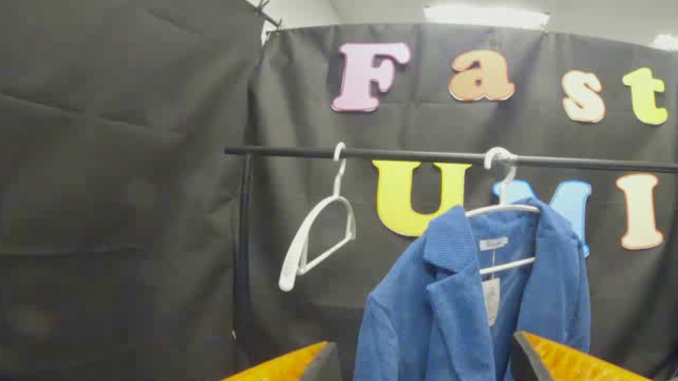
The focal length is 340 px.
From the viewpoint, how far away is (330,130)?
1.23 m

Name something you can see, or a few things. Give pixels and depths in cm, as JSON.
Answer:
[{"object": "jacket", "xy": [454, 330], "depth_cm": 37.1}]

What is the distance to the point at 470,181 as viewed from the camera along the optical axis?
40.93 inches

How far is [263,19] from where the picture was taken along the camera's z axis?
1.46m

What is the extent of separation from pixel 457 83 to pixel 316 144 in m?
0.58

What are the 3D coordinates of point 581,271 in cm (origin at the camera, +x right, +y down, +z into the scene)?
(42.9, 17.9, 47.7)

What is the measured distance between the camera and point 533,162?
1.501 ft

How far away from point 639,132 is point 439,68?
2.576ft

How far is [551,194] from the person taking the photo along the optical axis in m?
0.90

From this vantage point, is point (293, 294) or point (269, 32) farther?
point (269, 32)

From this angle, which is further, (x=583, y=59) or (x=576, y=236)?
(x=583, y=59)

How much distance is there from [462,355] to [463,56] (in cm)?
112.9

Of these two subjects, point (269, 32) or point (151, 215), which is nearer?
point (151, 215)

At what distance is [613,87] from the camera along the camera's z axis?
2.701 ft

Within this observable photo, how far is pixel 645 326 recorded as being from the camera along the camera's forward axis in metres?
0.65

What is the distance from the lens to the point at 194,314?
0.99m

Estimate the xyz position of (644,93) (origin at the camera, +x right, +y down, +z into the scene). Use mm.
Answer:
(1048, -386, 760)

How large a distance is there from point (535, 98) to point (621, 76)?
0.37 metres
